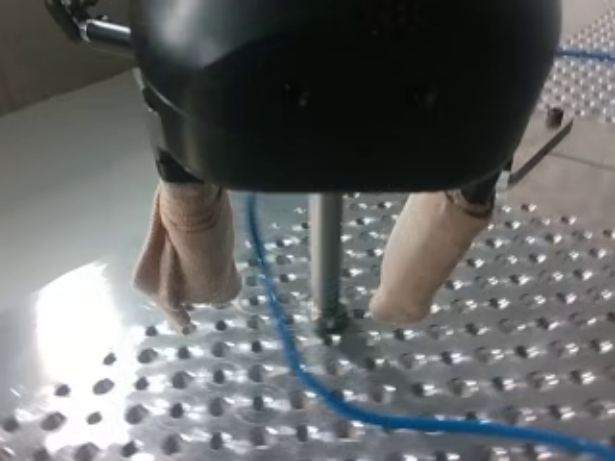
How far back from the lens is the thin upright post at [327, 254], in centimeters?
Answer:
~21.7 cm
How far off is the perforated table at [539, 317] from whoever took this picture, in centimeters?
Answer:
~23.7 cm
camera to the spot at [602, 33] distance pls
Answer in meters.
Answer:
~0.563 m
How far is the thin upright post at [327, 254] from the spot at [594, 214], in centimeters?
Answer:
~16.2 cm
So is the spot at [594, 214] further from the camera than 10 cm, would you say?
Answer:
Yes
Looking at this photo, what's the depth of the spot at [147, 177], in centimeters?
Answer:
~179.3 cm
